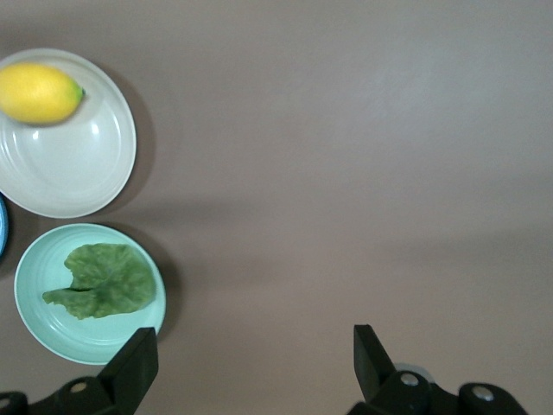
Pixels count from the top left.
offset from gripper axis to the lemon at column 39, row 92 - 26 cm to the left; 16 cm up.
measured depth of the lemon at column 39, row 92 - 37 cm.
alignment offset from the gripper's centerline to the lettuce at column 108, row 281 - 21 cm to the left; 7 cm down.
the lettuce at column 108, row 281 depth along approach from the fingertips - 28 cm.
